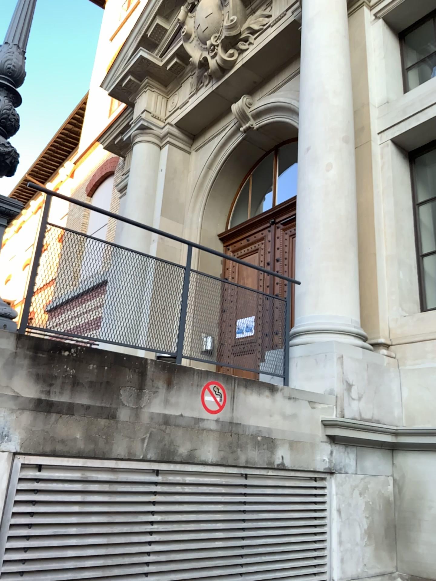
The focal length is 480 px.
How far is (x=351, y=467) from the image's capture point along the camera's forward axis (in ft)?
12.0

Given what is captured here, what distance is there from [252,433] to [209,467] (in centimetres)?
38

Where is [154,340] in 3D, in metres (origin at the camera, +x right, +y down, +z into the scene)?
(-0.43, 0.38, 3.32)

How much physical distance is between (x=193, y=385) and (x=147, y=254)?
1013mm

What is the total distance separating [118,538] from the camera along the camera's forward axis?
8.11 ft

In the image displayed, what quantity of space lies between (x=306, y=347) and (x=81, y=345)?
6.86ft

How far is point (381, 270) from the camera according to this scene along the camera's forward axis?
4695 millimetres

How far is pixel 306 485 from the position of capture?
3.36 metres

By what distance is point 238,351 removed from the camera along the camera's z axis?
12.4ft

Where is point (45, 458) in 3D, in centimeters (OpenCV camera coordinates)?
(-82, 83, 232)

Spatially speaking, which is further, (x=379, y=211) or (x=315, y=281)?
(x=379, y=211)

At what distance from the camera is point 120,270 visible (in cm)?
325

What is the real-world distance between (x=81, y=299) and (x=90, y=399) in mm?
775

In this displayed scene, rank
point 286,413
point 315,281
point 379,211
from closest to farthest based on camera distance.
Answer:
point 286,413 < point 315,281 < point 379,211

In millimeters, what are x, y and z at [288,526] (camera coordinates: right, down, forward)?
(468, 1594, 3188)

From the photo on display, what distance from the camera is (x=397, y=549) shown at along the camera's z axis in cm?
364

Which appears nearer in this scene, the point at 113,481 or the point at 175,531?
the point at 113,481

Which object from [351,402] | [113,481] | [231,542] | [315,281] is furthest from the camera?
[315,281]

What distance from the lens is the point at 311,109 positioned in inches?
195

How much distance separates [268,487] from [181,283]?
1.51m

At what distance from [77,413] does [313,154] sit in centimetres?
350

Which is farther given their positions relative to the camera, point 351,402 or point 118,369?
point 351,402

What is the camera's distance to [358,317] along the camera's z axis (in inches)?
172
